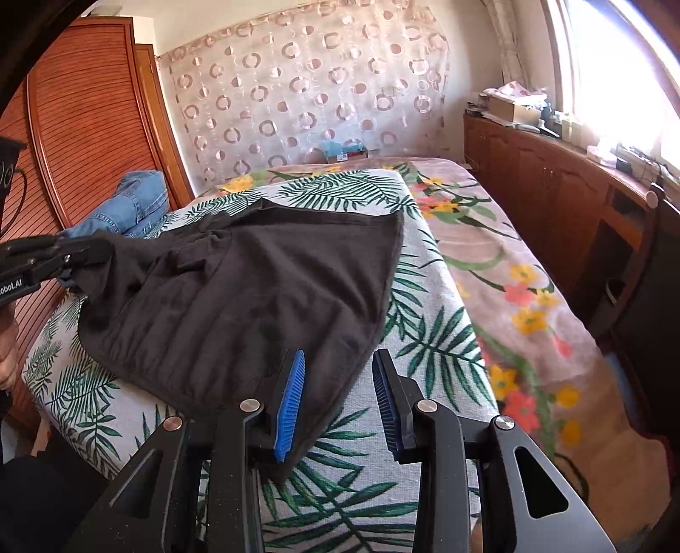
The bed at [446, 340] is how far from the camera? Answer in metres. 0.147 m
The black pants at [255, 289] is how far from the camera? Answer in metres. 0.204 m
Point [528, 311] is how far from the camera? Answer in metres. 0.444 m
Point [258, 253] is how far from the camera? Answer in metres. 0.242 m
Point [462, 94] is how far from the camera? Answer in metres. 1.430 m
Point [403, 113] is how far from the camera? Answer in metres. 1.597 m
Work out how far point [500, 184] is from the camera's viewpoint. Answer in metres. 1.330 m
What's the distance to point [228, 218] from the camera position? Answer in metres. 0.327 m
